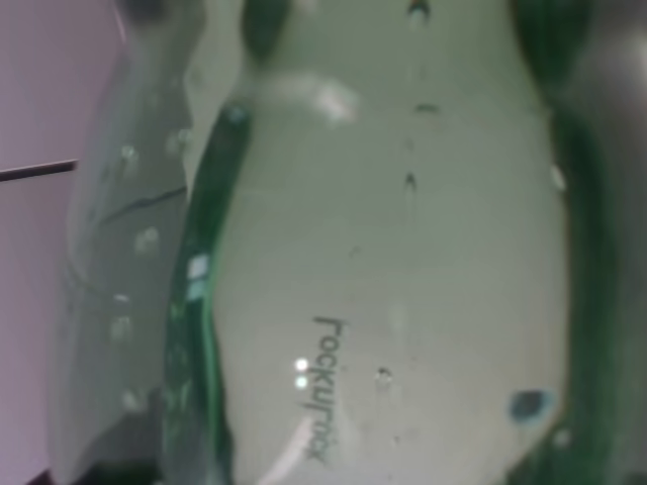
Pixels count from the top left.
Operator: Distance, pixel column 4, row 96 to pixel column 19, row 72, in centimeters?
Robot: about 1.9 cm
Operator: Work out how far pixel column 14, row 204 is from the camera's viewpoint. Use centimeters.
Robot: about 39.7 cm
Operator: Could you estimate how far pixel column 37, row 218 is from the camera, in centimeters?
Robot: about 40.5 cm
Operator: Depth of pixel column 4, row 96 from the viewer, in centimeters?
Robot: about 39.5 cm
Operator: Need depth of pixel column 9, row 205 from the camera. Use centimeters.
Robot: about 39.5 cm
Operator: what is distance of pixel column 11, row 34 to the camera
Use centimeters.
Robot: about 39.6 cm
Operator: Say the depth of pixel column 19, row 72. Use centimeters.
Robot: about 40.0 cm
